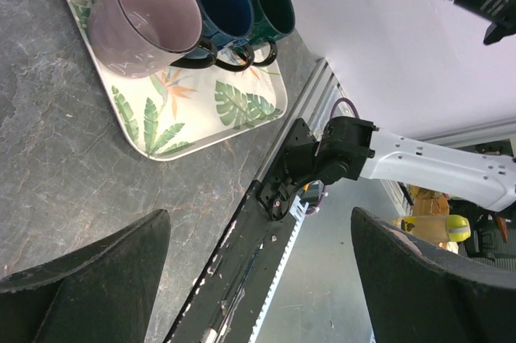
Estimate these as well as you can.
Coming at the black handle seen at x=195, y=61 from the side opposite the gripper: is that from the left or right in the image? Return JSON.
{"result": "left"}
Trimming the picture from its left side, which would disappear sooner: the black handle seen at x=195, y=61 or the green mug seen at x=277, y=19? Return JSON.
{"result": "the black handle"}
